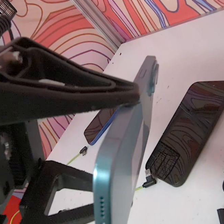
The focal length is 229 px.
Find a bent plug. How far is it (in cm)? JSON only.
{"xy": [148, 181], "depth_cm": 31.5}
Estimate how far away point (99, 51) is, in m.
0.764
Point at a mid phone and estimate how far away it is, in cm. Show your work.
Position in the image: (193, 131)
Opposite edges: (161, 180), (215, 80)
Size in pixels = √((215 - 161)² + (180 - 80)²) = 114 px
Physical size ≈ 15.1 cm
Depth = focal length · physical size / size in pixels = 229 · 15.1 / 114 = 30.3 cm
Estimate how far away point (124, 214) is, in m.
0.107
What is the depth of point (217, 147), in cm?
27.4
